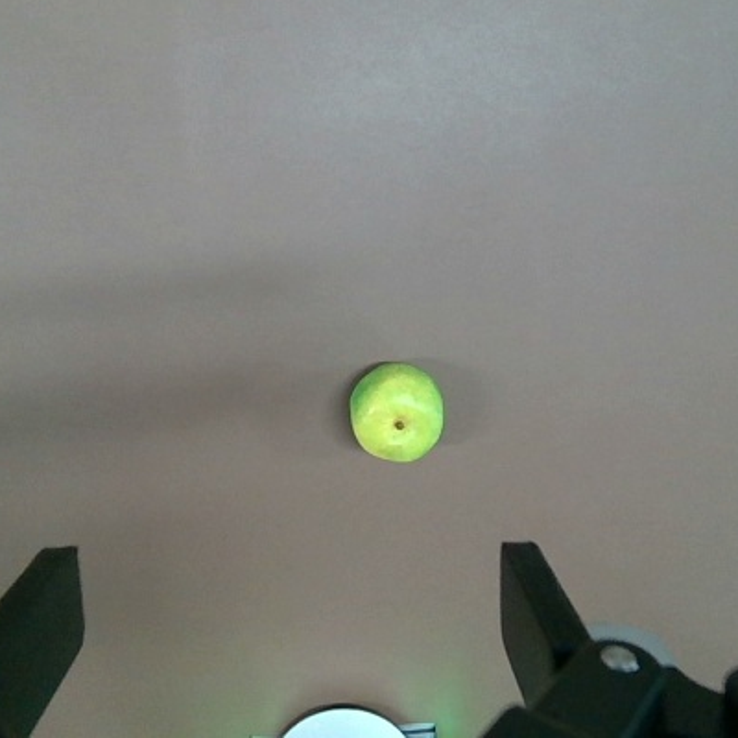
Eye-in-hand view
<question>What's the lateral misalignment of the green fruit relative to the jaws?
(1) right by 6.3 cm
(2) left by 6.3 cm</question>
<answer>(1)</answer>
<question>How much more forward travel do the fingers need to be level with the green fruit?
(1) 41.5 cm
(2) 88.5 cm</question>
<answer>(1)</answer>
